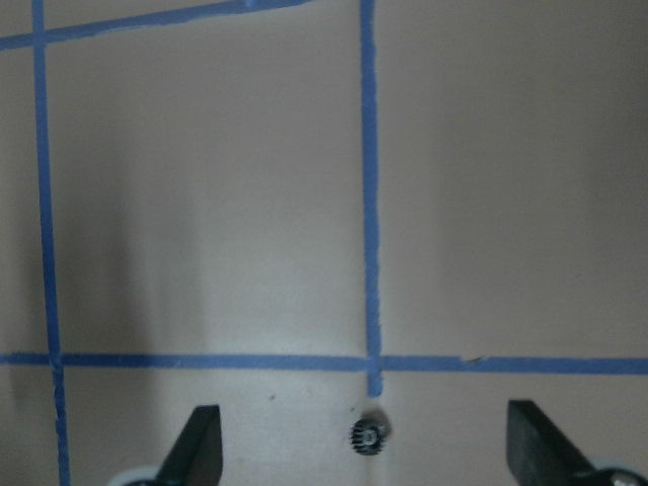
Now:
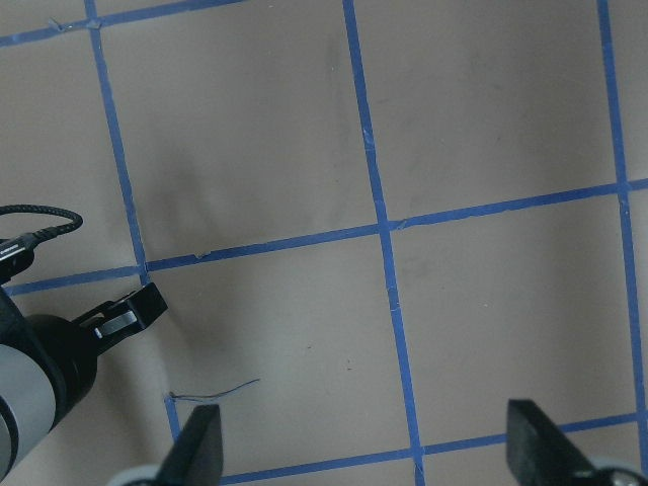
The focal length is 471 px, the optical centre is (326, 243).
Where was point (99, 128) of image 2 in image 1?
[346, 143]
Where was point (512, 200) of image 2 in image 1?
out of view
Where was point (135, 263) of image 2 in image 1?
[363, 353]
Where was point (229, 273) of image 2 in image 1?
[514, 397]
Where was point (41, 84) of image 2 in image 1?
[271, 72]
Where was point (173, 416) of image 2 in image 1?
out of view
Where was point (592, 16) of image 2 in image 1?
out of view
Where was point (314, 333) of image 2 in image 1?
out of view
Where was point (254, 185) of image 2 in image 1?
[584, 261]
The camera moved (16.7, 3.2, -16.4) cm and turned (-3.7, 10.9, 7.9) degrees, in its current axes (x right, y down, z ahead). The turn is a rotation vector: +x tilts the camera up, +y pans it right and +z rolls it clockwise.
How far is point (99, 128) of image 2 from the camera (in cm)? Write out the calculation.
Same point in image 1: (346, 143)
Lens distortion: small
With the camera's turn undone = (346, 143) rotated by (3.7, -10.9, -7.9) degrees = (239, 114)
Shift in x = 239 - 99 = 140 px
Pixels from centre = 239 - 326 = -87 px
Depth = (focal length * move right - pixels from centre * move ahead) / shift = (471 * 16.7 - (-87) * (-16.4)) / 140 = (7865.7 - 1426.8) / 140 = 6438.9 / 140 = 46.0 cm
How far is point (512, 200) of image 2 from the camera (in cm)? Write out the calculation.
Same point in image 1: out of view, so can't triangulate
Depth by eye: about 46.6 cm
